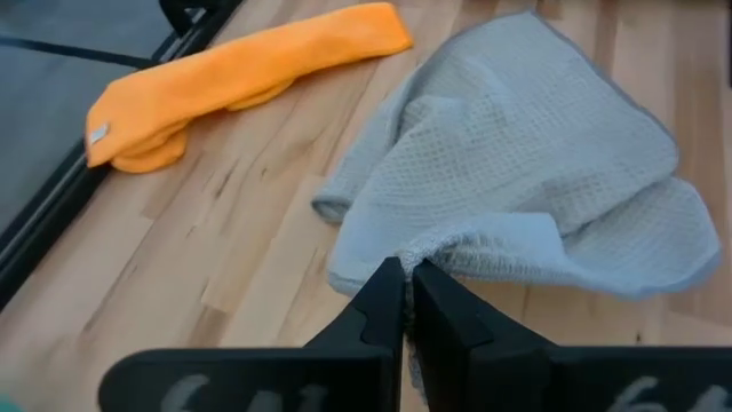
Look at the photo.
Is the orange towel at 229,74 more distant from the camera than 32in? Nope.
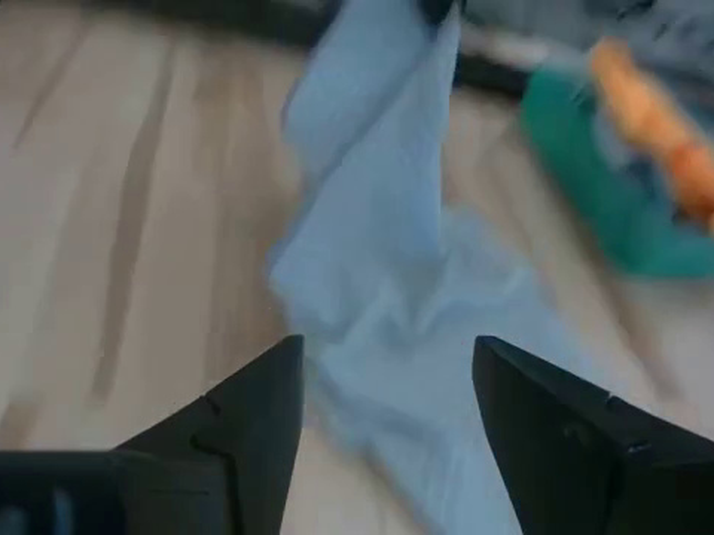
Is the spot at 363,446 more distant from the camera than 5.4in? Yep.
